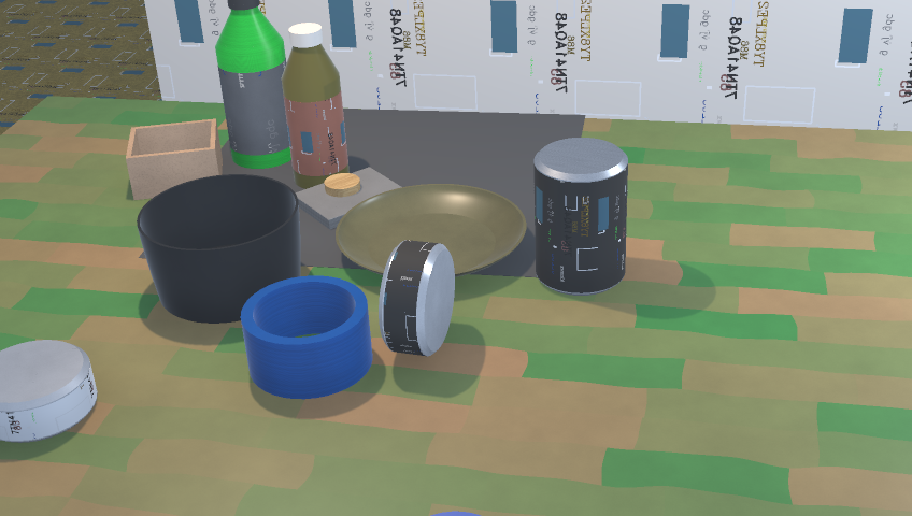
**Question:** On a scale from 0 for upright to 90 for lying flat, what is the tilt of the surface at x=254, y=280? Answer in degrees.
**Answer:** ~5 degrees

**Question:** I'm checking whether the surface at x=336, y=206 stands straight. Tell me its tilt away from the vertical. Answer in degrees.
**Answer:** ~90 degrees

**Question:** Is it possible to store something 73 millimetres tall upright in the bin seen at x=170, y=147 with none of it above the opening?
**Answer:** no

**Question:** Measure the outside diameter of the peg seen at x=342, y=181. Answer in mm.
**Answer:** ~33 millimetres

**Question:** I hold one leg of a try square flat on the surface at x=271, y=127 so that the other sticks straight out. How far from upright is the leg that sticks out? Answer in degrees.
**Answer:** ~90 degrees

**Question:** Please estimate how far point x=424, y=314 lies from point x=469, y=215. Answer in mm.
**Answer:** ~241 millimetres

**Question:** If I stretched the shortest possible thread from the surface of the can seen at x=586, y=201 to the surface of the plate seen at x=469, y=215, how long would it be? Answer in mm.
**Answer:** ~16 millimetres

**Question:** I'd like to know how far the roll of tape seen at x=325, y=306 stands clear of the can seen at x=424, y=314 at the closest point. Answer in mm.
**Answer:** ~11 millimetres

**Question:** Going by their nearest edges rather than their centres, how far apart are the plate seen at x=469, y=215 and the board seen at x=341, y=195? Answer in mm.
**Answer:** ~11 millimetres

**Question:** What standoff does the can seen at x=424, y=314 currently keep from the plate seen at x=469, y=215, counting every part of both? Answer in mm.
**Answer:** ~23 millimetres

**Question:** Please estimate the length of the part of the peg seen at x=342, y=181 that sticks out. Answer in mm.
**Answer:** ~8 millimetres

